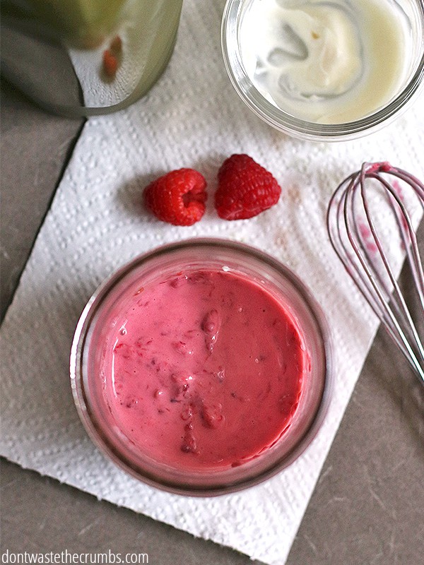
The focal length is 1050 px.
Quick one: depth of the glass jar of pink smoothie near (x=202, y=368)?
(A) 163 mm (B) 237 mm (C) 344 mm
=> C
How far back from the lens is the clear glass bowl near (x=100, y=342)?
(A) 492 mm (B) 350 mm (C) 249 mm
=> B
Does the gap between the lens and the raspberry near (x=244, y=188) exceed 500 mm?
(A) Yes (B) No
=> B
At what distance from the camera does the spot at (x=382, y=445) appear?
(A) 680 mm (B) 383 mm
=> B
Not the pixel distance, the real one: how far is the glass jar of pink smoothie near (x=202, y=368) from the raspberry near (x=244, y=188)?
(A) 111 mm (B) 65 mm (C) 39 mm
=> B
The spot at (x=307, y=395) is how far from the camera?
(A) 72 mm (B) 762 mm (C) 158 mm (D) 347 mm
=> D
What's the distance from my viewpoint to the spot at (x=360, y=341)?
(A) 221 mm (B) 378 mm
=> B
